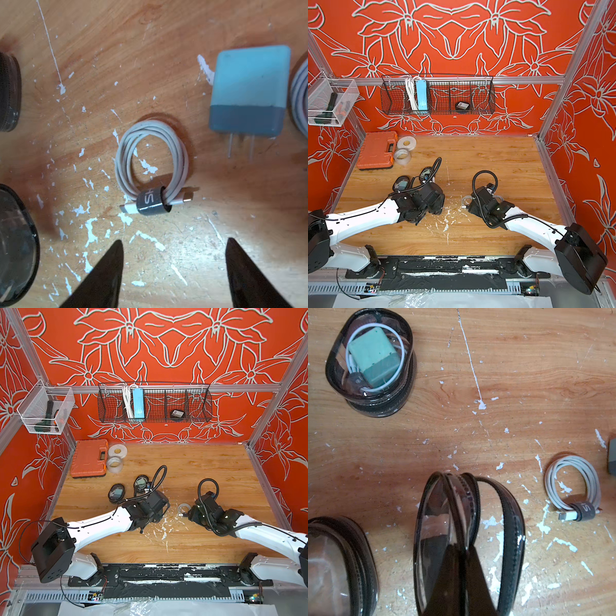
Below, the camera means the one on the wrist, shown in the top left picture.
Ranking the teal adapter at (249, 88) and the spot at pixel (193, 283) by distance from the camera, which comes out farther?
The spot at pixel (193, 283)
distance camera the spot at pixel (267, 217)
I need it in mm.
111 mm
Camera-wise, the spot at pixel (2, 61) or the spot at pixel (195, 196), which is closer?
The spot at pixel (195, 196)
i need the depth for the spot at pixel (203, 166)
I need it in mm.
133 mm
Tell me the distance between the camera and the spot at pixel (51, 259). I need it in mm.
243 mm
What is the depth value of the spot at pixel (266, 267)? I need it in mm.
112 mm
